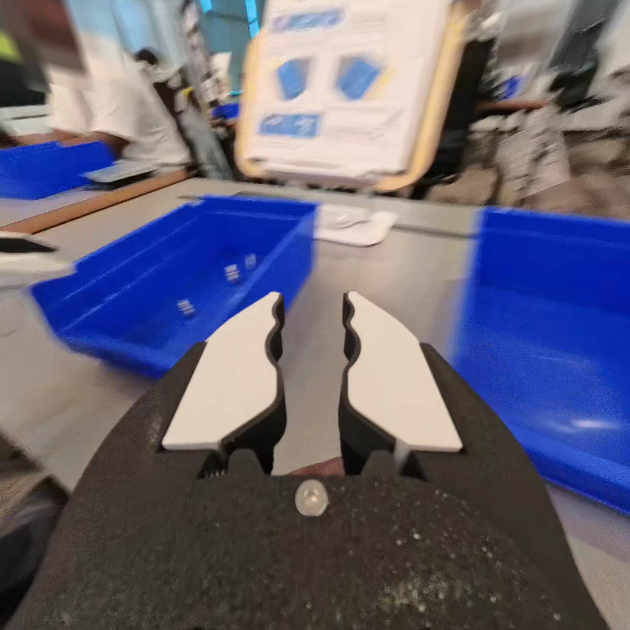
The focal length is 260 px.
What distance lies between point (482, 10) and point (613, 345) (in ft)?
4.81

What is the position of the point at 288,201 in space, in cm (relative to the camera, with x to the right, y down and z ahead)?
(-4.1, -17.4, 40.7)

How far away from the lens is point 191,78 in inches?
48.33

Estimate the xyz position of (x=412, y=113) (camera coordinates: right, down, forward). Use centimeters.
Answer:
(13.8, -28.5, 37.3)

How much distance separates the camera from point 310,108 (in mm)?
428

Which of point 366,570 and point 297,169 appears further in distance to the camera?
point 297,169

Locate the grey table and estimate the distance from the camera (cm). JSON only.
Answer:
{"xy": [385, 289], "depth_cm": 39.4}

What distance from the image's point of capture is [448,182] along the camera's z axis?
1.69 m

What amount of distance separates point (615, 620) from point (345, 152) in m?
0.52

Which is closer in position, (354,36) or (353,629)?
(353,629)

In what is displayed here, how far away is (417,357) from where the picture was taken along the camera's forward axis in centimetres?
8.7

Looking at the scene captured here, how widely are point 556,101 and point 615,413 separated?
18.553 ft

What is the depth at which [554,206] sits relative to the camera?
7.627ft

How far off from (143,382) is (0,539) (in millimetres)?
145

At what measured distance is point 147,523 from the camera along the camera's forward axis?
0.150ft

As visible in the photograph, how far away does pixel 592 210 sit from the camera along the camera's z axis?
7.273 feet

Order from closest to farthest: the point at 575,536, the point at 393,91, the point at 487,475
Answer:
the point at 487,475 < the point at 575,536 < the point at 393,91

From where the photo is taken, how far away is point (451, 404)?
7.2 centimetres
